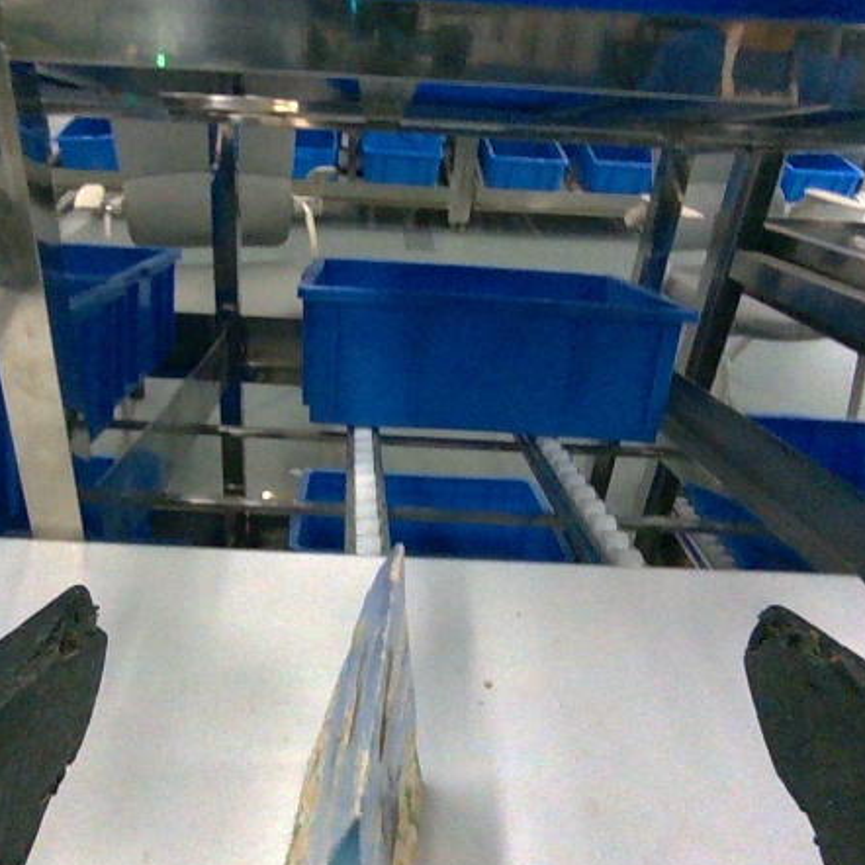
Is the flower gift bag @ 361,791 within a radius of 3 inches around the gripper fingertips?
No.
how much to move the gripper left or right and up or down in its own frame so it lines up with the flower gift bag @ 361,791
0.4 inches left / 5.3 inches down.
